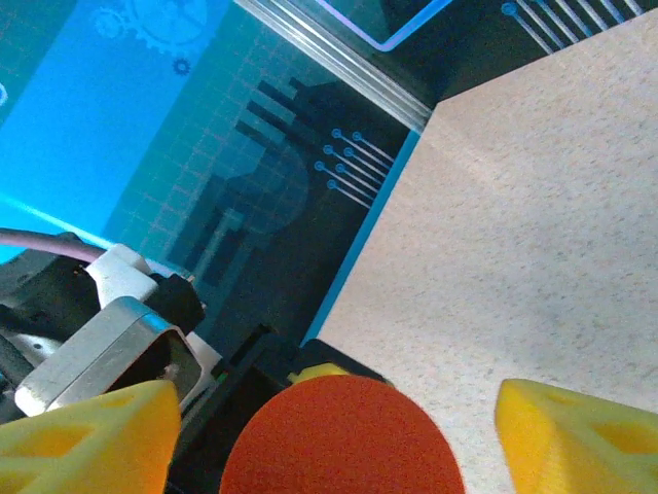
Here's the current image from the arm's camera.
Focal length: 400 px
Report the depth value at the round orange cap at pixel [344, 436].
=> roughly 8.7cm
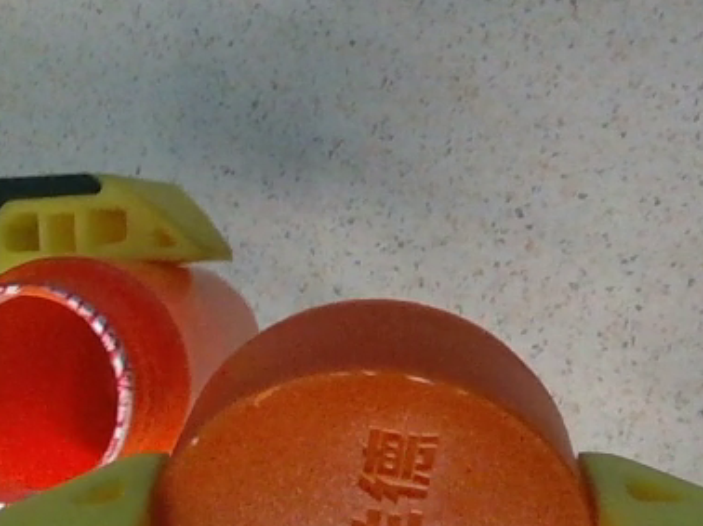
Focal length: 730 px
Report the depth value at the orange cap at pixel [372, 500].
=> roughly 8.1cm
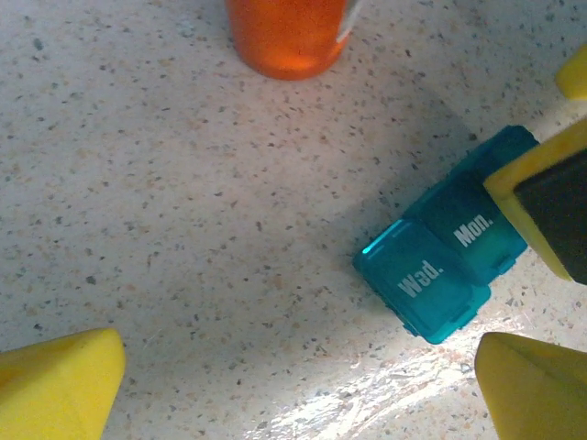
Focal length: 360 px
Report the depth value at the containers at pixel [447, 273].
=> roughly 13.0cm
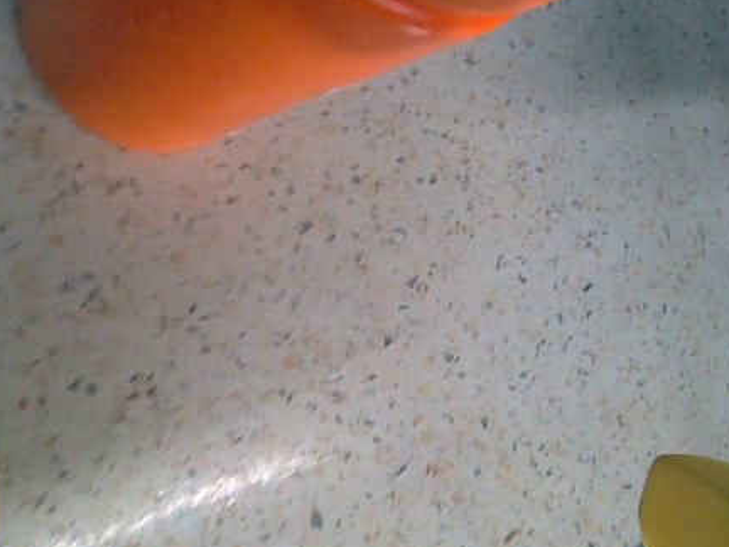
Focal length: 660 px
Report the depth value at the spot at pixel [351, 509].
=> roughly 17.1cm
